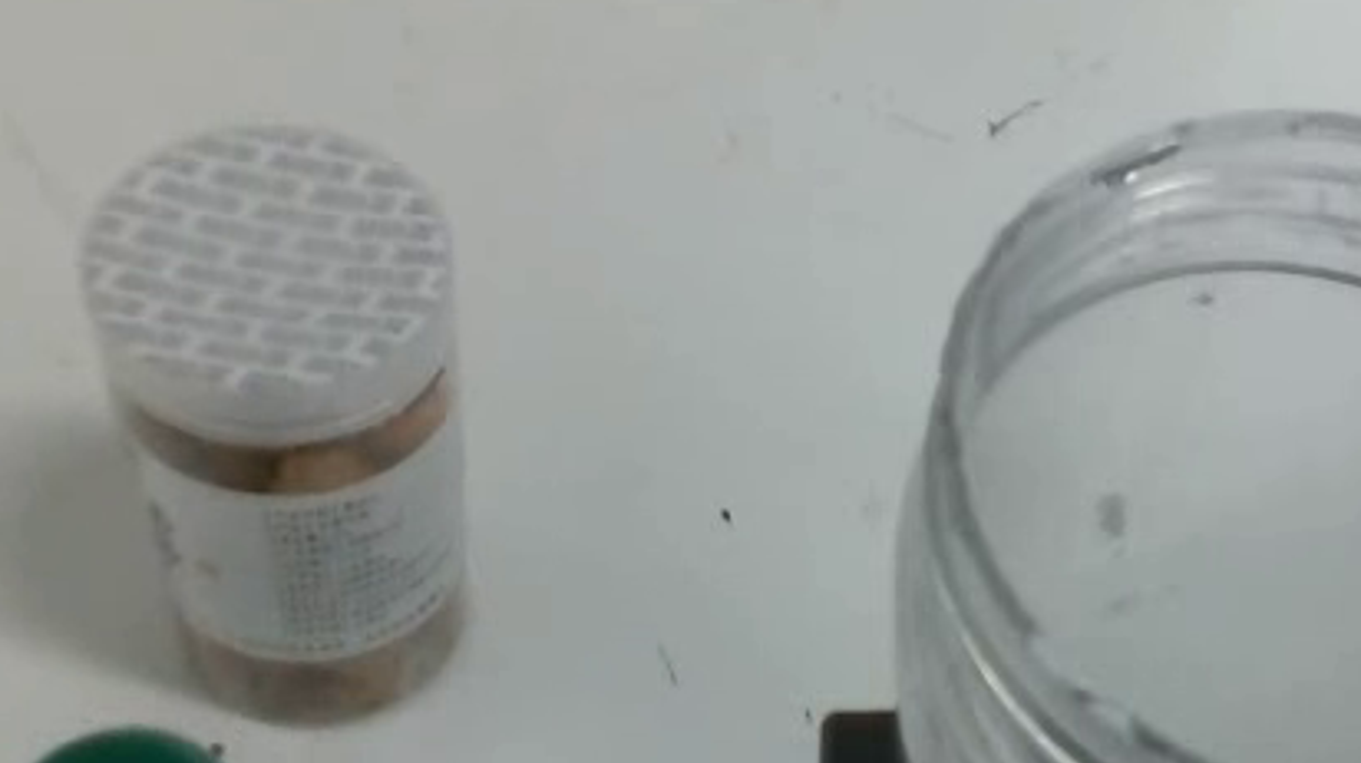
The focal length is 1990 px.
Width across the jar at pixel 262,262, please.
A) 57 millimetres
B) 20 millimetres
C) 40 millimetres
D) 28 millimetres
Answer: A
